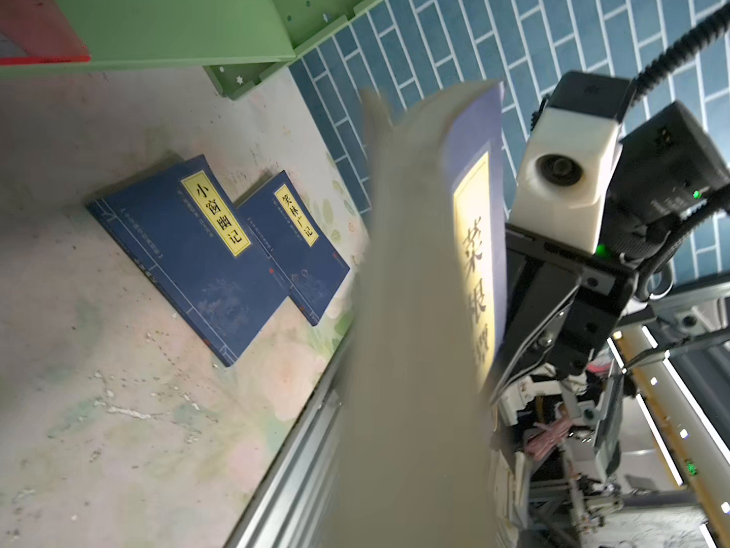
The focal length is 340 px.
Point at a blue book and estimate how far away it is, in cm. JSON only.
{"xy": [172, 219], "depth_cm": 34.7}
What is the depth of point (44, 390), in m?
0.24
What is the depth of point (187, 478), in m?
0.30
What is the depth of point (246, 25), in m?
0.36
